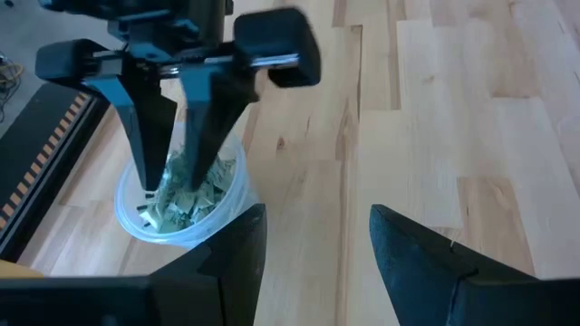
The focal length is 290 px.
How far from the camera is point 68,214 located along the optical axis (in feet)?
1.111

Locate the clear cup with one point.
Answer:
[178,213]

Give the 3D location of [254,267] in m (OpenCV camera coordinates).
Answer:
(-0.011, 0.029, 0.084)

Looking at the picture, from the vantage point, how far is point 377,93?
0.331m

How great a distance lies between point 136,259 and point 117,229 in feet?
0.154

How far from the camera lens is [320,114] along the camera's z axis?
1.094ft

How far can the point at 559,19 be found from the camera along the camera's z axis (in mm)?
327

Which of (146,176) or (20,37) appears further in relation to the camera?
(20,37)

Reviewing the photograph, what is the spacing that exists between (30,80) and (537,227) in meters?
3.023

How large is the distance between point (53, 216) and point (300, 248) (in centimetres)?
29.8

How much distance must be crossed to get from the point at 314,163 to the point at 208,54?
15.9cm

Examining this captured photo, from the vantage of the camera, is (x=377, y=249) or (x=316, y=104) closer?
(x=377, y=249)

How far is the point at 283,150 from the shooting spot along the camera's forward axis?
0.319 m

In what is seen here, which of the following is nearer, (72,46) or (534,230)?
(72,46)

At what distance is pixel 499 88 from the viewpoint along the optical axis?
0.982 feet

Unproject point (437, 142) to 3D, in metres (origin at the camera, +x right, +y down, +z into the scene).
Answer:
(0.140, -0.022, 0.284)

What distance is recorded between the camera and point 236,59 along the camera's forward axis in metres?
0.166

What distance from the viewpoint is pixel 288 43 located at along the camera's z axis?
145mm
